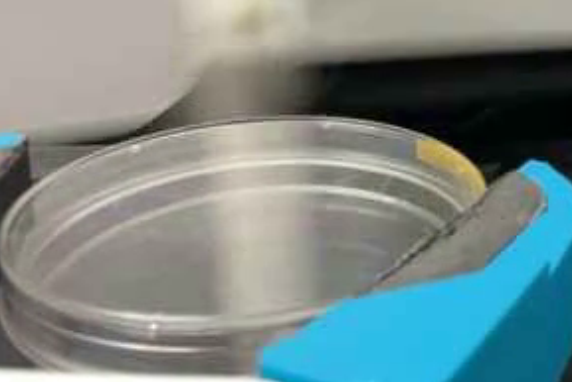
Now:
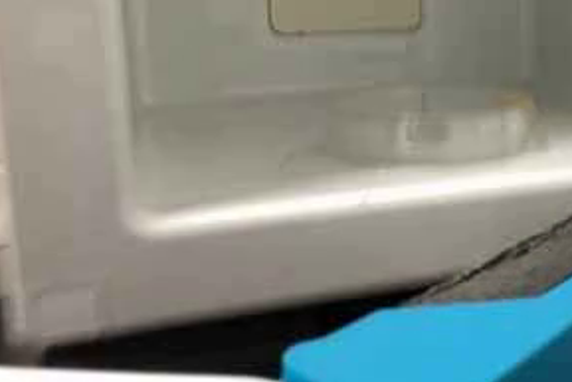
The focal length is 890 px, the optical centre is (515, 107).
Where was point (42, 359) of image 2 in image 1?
[285, 80]
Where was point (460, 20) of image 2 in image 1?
out of view
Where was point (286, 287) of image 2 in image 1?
[491, 37]
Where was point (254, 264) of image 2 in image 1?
[466, 12]
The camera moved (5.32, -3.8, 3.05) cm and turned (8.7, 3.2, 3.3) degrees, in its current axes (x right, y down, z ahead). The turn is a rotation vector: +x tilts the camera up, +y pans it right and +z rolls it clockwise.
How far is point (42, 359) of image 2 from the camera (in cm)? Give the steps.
In image 1: (285, 80)
Lens distortion: small
Without the rotation = (285, 80) rotated by (-8.7, -3.2, -3.3) degrees = (232, 231)
Parallax in x = 232 − 42 = 190 px
Pixels from centre = 232 − 515 = -283 px
Depth = (focal length × move right − pixels from centre × move ahead) / parallax = (890 × 5.32 − (-283) × 3.05) / 190 = (4734.8 − (-863.15)) / 190 = 5597.95 / 190 = 29.5 cm
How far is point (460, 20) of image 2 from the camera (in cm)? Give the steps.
In image 1: out of view, so can't triangulate
Depth by eye ≈ 60.2 cm
